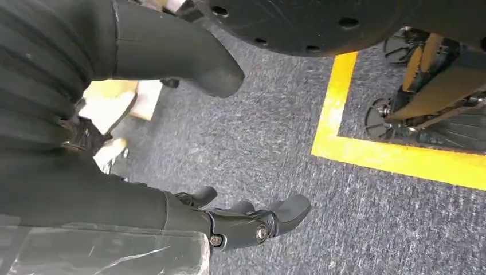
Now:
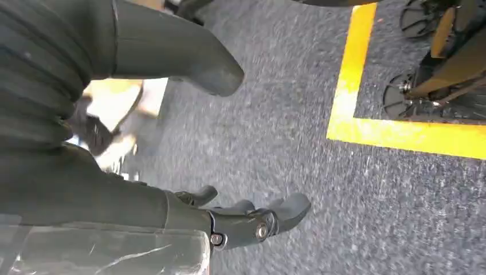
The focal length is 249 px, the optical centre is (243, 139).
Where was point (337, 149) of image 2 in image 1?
[320, 166]
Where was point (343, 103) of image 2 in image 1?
[328, 122]
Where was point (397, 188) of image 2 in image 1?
[375, 207]
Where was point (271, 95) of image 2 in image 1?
[261, 109]
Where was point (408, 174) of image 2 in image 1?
[386, 194]
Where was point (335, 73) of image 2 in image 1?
[322, 91]
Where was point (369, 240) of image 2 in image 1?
[347, 257]
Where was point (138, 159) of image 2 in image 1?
[129, 164]
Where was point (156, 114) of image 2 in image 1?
[148, 119]
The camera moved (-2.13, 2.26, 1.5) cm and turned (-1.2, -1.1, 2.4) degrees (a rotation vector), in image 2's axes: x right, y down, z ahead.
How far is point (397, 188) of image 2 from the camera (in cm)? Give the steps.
Match in image 1: (375, 207)
Lens distortion: small
With the camera's turn undone = (375, 207) rotated by (1.2, 1.1, -2.4) degrees = (383, 196)
Shift in x = 383 - 397 = -14 px
Pixels from centre = 383 - 243 = 140 px
Depth = (focal length · move right - pixels from centre · move ahead) / shift = (249 · (-2.13) - 140 · 1.5) / (-14) = (-530.37 - 210) / (-14) = -740.37 / (-14) = 52.9 cm
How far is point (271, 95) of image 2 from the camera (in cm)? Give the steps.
Match in image 1: (261, 109)
Lens distortion: small
With the camera's turn undone = (261, 109) rotated by (1.2, 1.1, -2.4) degrees = (264, 103)
Shift in y = 103 - 95 = 8 px, too small to triangulate
Depth by eye ≈ 80.9 cm
